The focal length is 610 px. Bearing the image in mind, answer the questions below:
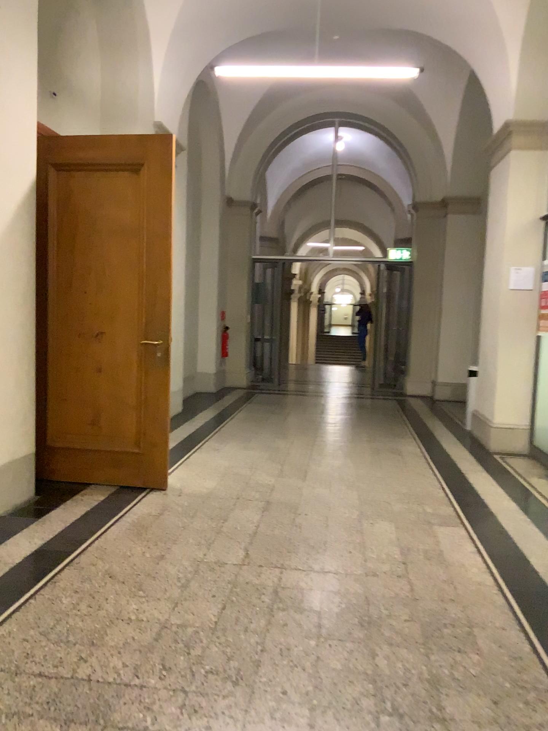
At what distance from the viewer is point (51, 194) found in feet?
13.6

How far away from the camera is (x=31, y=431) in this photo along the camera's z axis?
3.88 m

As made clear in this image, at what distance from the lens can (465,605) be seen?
8.42 feet

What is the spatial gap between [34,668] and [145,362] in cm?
233

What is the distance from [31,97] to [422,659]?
355cm

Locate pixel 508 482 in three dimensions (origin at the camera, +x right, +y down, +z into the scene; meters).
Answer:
(1.71, 0.91, 4.40)

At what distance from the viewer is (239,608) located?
2.47 meters

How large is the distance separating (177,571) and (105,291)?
208 centimetres

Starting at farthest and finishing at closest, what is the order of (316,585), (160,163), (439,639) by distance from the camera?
(160,163) > (316,585) > (439,639)

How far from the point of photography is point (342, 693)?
1946 mm

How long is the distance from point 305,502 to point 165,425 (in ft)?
3.58

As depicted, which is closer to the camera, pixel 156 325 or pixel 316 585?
pixel 316 585

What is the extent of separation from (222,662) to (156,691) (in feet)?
0.85

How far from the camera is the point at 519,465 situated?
484cm

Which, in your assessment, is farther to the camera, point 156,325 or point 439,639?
point 156,325

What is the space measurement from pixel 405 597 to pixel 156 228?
106 inches

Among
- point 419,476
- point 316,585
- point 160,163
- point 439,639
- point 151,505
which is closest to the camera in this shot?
point 439,639

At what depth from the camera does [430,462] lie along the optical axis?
495 cm

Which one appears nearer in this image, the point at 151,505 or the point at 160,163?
the point at 151,505

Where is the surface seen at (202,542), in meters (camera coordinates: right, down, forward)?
(-0.36, 0.96, 3.15)

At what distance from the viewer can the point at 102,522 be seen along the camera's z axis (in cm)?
337

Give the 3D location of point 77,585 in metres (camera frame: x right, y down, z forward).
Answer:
(-0.85, 0.99, 2.62)

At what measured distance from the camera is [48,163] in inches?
163
